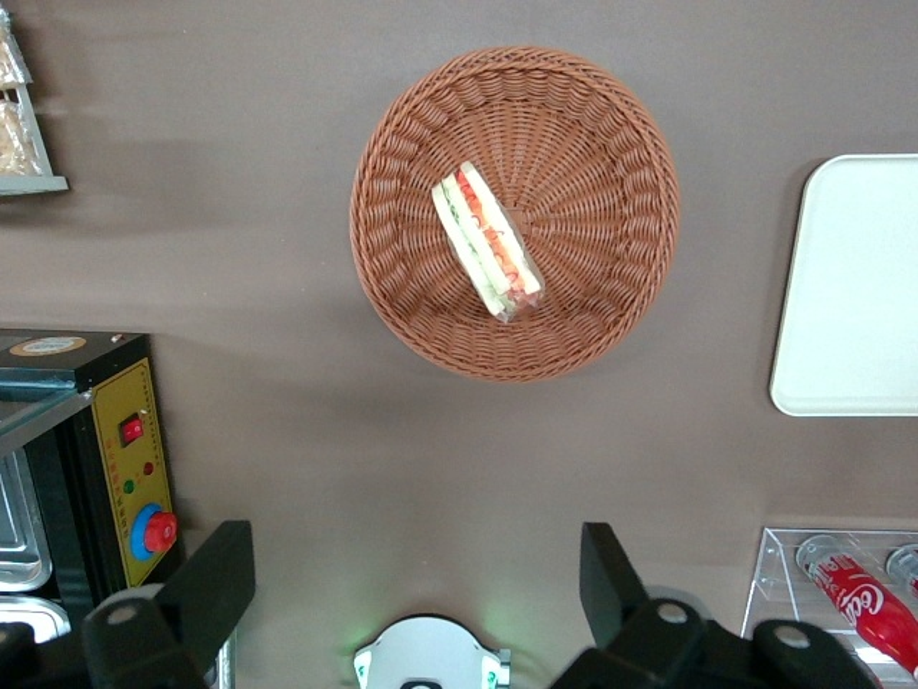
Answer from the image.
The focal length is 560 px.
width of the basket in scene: 29 cm
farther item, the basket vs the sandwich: the basket
